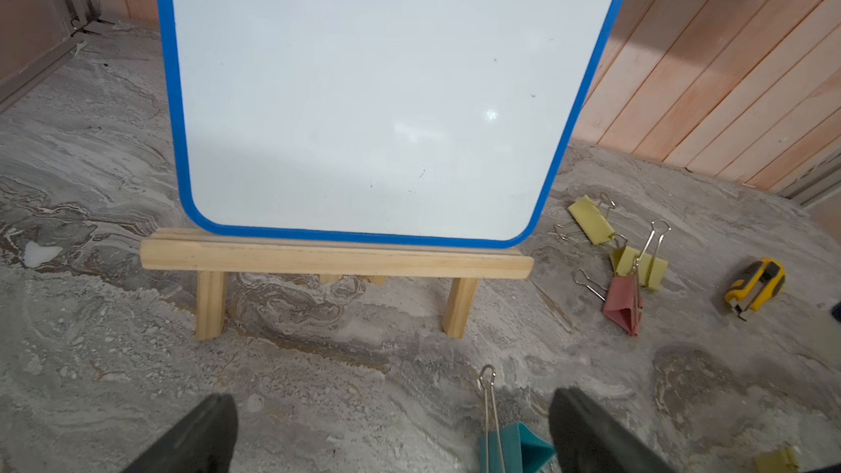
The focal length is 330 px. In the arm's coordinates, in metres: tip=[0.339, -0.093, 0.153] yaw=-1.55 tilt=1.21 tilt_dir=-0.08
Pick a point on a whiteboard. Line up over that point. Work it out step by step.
Whiteboard: pixel (383, 45)
Where the gripper would land: (334, 467)
Error right in the image ≈ -0.013 m, ignoring height (the point only appears right of the landing spot because of the viewpoint)
Error up in the image ≈ 0.130 m
Image right, in the arm's axes = (cos(yaw), sin(yaw)) = (cos(-1.55), sin(-1.55)) = (0.021, -1.000)
Image up, in the arm's axes = (-sin(yaw), cos(yaw)) = (1.000, 0.021)
Move = error right × image right + error up × image up = -0.013 × (0.021, -1.000) + 0.130 × (1.000, 0.021) = (0.130, 0.016) m
Target = tip + move = (0.339, -0.093) + (0.130, 0.016) = (0.469, -0.077) m
Length of the move = √(0.130² + 0.016²) = 0.131 m
Already lined up (within 0.02 m)? 0.131 ≥ 0.02, so no
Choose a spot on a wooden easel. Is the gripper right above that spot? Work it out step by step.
Wooden easel: pixel (174, 248)
Where the gripper would land: (334, 467)
Error right in the image ≈ -0.097 m
Error up in the image ≈ 0.073 m
Image right, in the arm's axes = (cos(yaw), sin(yaw)) = (cos(-1.55), sin(-1.55)) = (0.021, -1.000)
Image up, in the arm's axes = (-sin(yaw), cos(yaw)) = (1.000, 0.021)
Move = error right × image right + error up × image up = -0.097 × (0.021, -1.000) + 0.073 × (1.000, 0.021) = (0.071, 0.099) m
Target = tip + move = (0.339, -0.093) + (0.071, 0.099) = (0.410, 0.006) m
Length of the move = √(0.071² + 0.099²) = 0.122 m
Lined up (within 0.02 m)? 0.122 ≥ 0.02, so no
